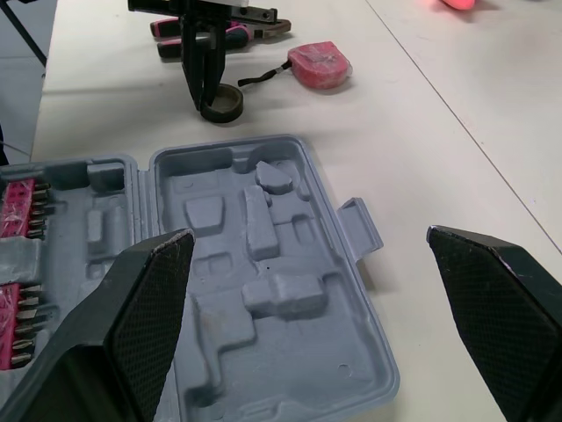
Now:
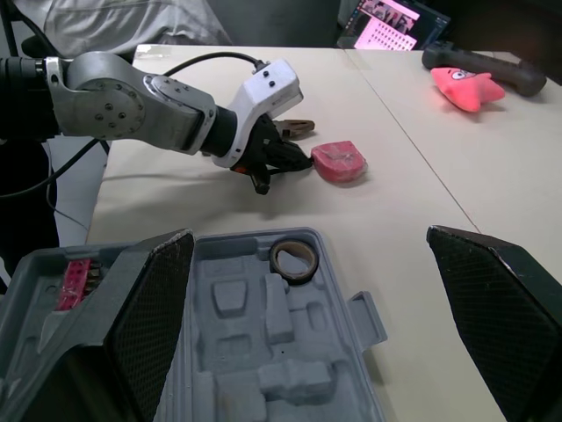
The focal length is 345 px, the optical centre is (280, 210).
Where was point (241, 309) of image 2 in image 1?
[219, 226]
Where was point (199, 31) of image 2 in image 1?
out of view
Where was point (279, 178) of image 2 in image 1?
[252, 86]
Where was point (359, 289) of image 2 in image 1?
[350, 197]
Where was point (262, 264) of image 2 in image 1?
[239, 177]
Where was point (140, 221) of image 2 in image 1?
[92, 136]
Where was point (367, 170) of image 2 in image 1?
[352, 75]
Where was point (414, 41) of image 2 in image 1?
out of view
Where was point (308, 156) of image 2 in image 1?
[284, 60]
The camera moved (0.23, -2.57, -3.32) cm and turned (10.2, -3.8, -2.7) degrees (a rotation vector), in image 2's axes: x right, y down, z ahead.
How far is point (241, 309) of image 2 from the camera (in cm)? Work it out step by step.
In image 1: (219, 226)
Lens distortion: small
Corrected for the turn = (219, 226) rotated by (-10.2, 3.8, 2.7) degrees = (239, 286)
Parallax in y = 286 - 309 = -23 px
Pixels from centre = 286 - 210 = 76 px
Depth = (focal length * move down - pixels from centre * move ahead) / parallax = (345 * (-2.57) - 76 * (-3.32)) / (-23) = (-886.65 - (-252.32)) / (-23) = -634.33 / (-23) = 27.6 cm
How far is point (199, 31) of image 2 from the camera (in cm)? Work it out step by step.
In image 1: out of view, so can't triangulate
Estimated depth ~ 103.0 cm
